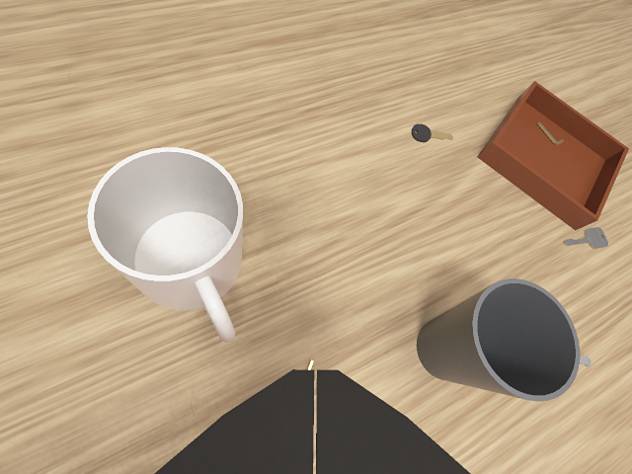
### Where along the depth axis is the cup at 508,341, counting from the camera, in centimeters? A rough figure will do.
27 centimeters

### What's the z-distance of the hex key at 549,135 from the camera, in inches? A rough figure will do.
16 inches

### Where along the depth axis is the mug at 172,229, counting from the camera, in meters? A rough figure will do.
0.30 meters

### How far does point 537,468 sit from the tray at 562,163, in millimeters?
303 millimeters

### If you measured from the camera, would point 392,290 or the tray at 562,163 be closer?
point 392,290

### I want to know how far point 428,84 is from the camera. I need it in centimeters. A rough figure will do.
42 centimeters

